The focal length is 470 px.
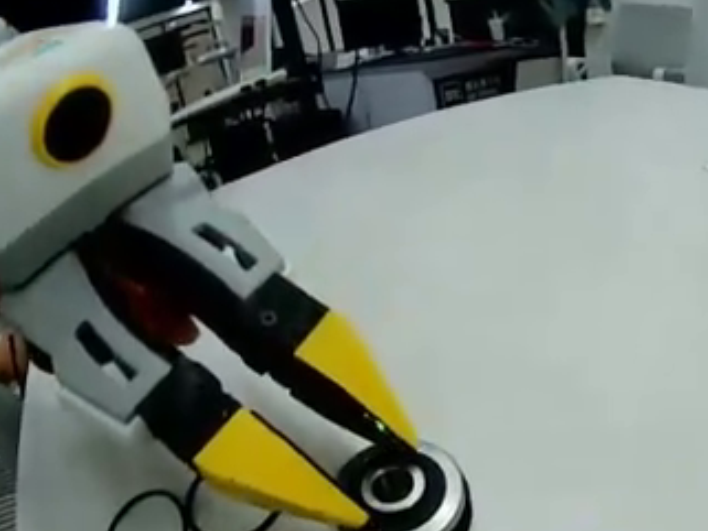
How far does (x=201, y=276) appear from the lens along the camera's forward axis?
0.480 ft

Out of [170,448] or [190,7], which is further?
[190,7]

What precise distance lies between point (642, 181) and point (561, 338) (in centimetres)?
22.6

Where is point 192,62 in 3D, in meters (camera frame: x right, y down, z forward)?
(-1.370, -1.732, 3.515)

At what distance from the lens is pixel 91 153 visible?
118 mm

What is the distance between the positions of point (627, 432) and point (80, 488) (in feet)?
0.784

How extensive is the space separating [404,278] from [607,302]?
115 millimetres

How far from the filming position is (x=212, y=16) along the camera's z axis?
15.763ft

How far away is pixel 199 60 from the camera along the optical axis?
3568mm

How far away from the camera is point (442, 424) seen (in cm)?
16.6

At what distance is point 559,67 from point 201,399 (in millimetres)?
2586

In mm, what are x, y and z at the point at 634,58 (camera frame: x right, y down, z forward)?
(1330, -1094, 1857)

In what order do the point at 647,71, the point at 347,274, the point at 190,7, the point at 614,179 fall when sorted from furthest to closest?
1. the point at 190,7
2. the point at 647,71
3. the point at 614,179
4. the point at 347,274

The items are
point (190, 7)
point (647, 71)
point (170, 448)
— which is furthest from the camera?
point (190, 7)

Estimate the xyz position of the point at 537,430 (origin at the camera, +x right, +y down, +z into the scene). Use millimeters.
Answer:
(65, 59, 151)

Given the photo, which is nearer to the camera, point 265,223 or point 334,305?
point 334,305

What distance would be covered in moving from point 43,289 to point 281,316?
78 mm

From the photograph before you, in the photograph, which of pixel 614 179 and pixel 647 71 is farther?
pixel 647 71

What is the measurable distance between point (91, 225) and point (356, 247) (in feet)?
0.678

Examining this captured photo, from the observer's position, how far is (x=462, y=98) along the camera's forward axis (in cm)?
210.0

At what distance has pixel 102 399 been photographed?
0.365 ft

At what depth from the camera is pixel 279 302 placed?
0.144 metres

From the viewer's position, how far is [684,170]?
1.108 ft
